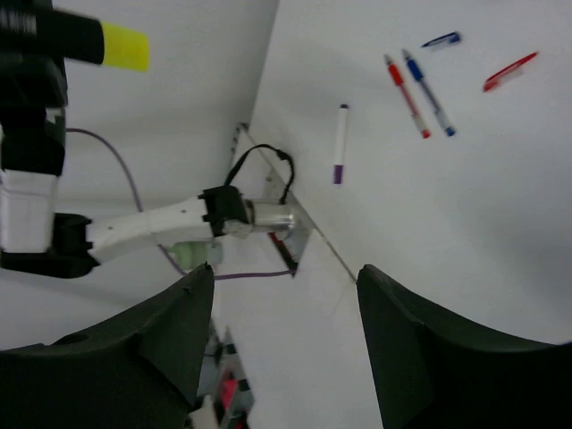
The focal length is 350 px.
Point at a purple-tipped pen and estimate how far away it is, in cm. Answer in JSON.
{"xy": [340, 143], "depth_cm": 55.2}
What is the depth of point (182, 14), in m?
0.733
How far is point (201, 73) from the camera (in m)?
0.823
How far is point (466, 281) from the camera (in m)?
0.374
